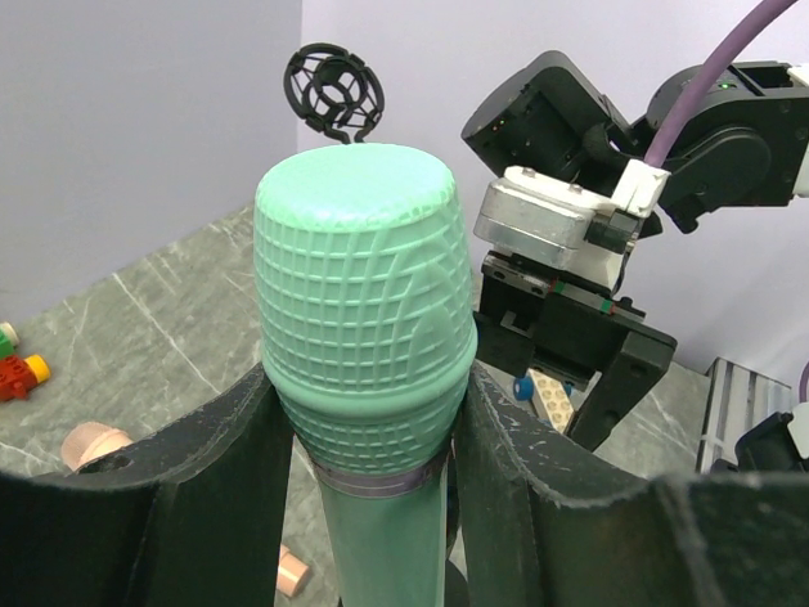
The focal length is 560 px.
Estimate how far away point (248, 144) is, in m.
0.82
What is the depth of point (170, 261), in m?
0.73
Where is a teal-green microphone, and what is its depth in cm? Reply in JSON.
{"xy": [364, 271], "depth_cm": 9.0}
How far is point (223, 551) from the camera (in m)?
0.08
